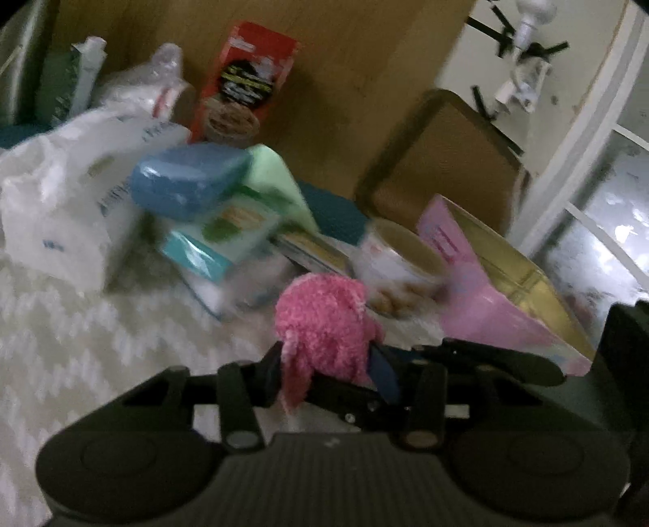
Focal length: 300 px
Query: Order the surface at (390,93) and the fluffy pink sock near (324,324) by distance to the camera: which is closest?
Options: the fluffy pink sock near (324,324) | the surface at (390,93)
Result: the fluffy pink sock near (324,324)
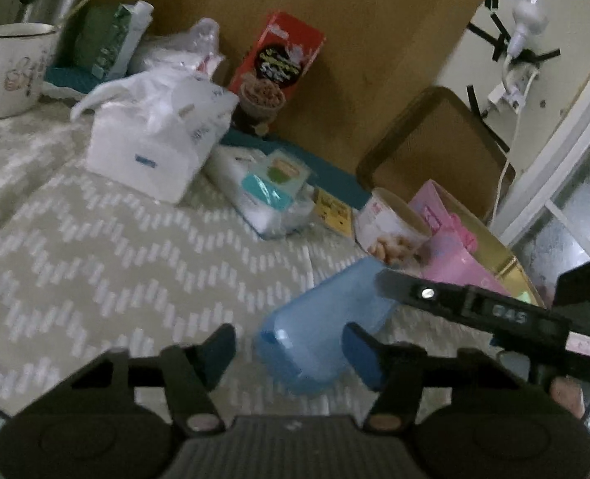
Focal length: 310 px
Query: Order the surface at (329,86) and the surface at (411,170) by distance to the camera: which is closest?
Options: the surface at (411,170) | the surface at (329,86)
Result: the surface at (329,86)
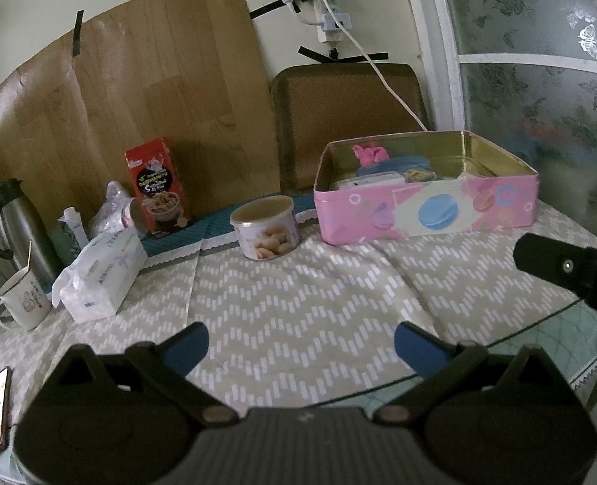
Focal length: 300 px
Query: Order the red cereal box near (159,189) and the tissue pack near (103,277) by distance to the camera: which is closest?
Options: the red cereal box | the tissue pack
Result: the tissue pack
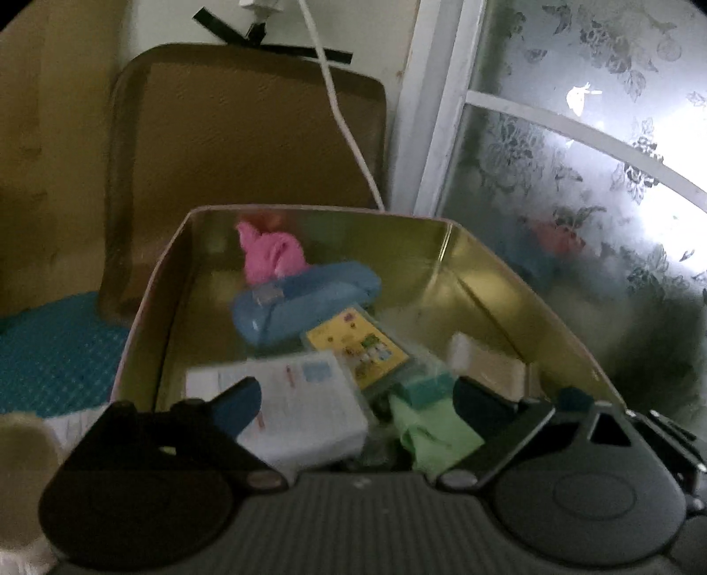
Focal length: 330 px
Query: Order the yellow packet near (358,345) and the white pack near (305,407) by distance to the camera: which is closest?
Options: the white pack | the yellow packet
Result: the white pack
